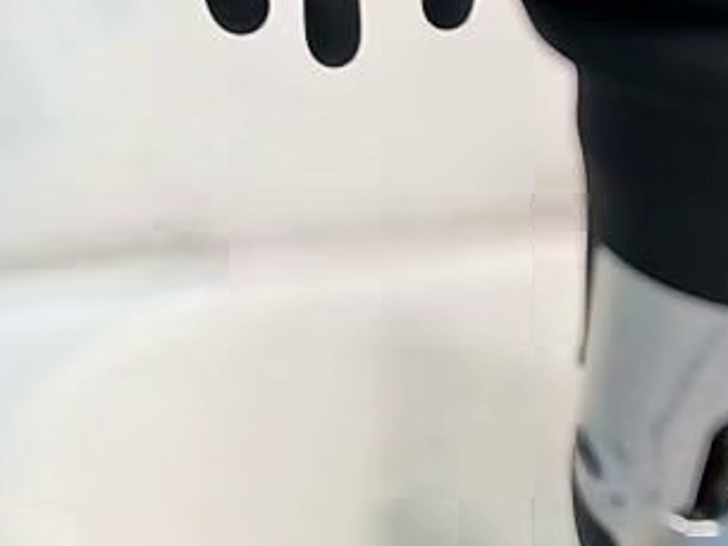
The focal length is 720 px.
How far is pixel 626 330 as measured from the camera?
7.0 centimetres

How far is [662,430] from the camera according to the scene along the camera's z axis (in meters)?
0.074

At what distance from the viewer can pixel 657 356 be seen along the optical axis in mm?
68

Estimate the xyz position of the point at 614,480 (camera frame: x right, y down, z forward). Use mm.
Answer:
(28, 23, 82)

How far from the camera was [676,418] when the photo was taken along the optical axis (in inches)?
2.84

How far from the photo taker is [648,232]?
0.201ft

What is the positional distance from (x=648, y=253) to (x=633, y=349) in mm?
12

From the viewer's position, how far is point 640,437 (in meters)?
0.076

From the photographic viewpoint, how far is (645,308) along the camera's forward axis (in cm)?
6.6

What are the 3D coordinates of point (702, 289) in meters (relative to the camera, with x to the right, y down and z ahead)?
(0.029, 0.001, 0.061)

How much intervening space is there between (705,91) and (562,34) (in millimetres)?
13

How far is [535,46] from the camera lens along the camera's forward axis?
1.059 feet

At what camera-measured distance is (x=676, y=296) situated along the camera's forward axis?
6.3cm

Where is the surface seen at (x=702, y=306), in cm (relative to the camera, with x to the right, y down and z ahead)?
(2.9, 0.3, 6.2)
